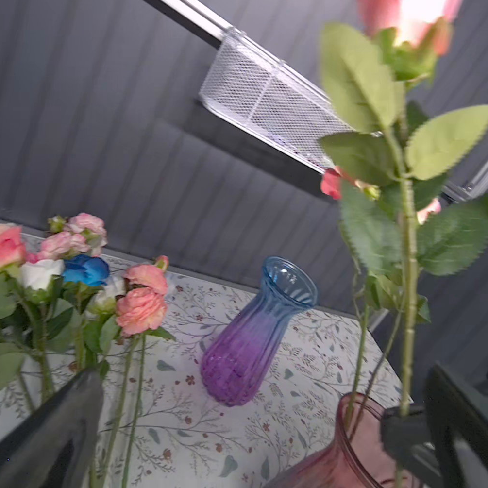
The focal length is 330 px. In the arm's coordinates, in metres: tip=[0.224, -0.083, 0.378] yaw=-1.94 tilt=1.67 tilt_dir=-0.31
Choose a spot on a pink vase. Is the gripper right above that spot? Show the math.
Pink vase: pixel (351, 464)
Where the gripper would land: below the image
Error right in the image ≈ 0.186 m
Error up in the image ≈ 0.130 m
Image right, in the arm's axes = (cos(yaw), sin(yaw)) = (cos(-1.94), sin(-1.94)) = (-0.361, -0.933)
Image up, in the arm's axes = (-sin(yaw), cos(yaw)) = (0.933, -0.361)
Move = error right × image right + error up × image up = 0.186 × (-0.361, -0.933) + 0.130 × (0.933, -0.361) = (0.054, -0.220) m
New position = tip + move = (0.224, -0.083) + (0.054, -0.220) = (0.278, -0.303) m
Length of the move = √(0.054² + (-0.220)²) = 0.227 m
Lined up (within 0.02 m)? 0.227 ≥ 0.02, so no
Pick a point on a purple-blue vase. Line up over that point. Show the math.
Purple-blue vase: pixel (238, 357)
Where the gripper would land: below the image
Error right in the image ≈ 0.118 m
Error up in the image ≈ 0.318 m
Image right, in the arm's axes = (cos(yaw), sin(yaw)) = (cos(-1.94), sin(-1.94)) = (-0.361, -0.933)
Image up, in the arm's axes = (-sin(yaw), cos(yaw)) = (0.933, -0.361)
Move = error right × image right + error up × image up = 0.118 × (-0.361, -0.933) + 0.318 × (0.933, -0.361) = (0.254, -0.225) m
New position = tip + move = (0.224, -0.083) + (0.254, -0.225) = (0.478, -0.308) m
Length of the move = √(0.254² + (-0.225)²) = 0.339 m
Lined up before the move (within 0.02 m)? 0.339 ≥ 0.02, so no
